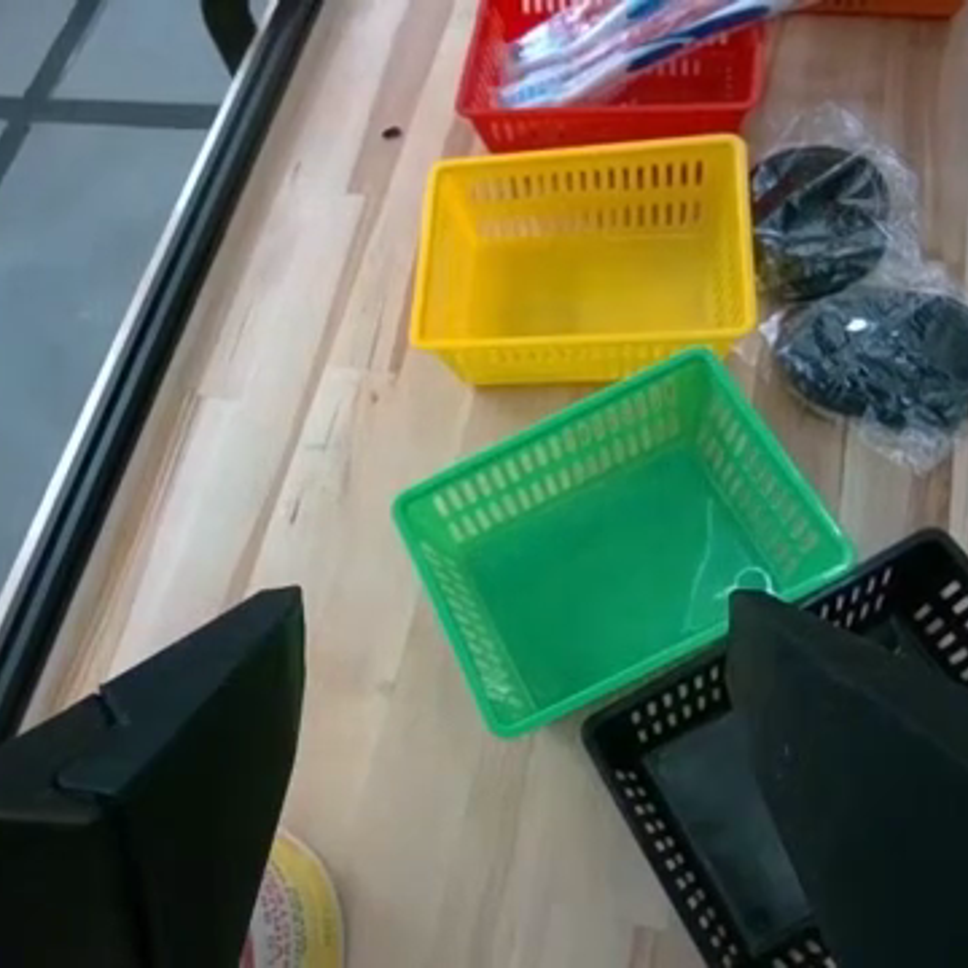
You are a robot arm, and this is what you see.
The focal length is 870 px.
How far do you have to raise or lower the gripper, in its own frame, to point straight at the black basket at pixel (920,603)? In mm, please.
104 millimeters down
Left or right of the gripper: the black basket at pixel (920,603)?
Right
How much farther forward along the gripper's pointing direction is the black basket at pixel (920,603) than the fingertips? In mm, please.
215 millimeters
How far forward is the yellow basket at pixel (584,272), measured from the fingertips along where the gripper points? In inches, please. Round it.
15 inches
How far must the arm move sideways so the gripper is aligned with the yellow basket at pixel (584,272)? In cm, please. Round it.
7 centimeters to the right
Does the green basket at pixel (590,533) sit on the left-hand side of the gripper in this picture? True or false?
False
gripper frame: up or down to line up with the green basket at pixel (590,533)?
Down
